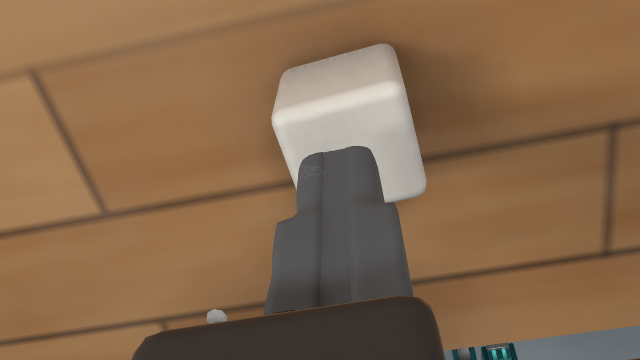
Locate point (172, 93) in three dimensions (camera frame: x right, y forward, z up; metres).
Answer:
(-0.059, 0.223, 0.035)

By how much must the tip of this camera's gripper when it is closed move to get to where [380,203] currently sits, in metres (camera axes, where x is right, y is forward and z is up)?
(0.006, -0.034, -0.002)

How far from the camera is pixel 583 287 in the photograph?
10.67 inches

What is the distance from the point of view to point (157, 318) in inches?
11.43

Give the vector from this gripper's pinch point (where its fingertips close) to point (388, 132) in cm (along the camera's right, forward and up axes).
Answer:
(1.5, 2.2, 1.8)

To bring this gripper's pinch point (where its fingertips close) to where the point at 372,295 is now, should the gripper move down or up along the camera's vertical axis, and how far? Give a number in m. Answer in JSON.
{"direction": "down", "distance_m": 0.017}

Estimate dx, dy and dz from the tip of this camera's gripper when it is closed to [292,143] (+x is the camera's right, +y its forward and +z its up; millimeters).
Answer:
(-16, 25, 15)

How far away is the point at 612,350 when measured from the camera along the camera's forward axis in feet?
4.600

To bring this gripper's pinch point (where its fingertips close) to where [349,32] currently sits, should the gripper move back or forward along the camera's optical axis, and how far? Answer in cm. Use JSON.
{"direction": "forward", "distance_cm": 5.0}

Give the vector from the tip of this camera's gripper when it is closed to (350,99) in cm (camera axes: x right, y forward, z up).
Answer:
(0.3, 1.7, 2.8)

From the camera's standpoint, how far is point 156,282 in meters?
0.277

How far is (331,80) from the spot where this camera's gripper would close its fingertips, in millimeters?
48

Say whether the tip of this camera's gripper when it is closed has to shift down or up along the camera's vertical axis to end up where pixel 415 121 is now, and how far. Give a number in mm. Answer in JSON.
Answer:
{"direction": "up", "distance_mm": 27}

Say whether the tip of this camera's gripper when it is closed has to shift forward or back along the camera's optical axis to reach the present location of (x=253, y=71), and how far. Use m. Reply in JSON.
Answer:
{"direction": "forward", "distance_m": 0.059}

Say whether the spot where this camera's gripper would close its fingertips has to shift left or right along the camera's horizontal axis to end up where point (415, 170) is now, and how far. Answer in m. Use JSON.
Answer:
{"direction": "right", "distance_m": 0.025}

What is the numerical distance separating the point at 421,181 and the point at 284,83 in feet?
0.196

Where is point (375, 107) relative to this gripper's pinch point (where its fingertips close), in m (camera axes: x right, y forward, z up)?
(0.010, 0.017, 0.026)

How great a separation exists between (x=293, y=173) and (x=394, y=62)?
0.051 metres

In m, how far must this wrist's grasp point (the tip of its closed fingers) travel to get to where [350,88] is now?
0.038

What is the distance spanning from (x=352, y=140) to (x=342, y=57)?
4.0 cm
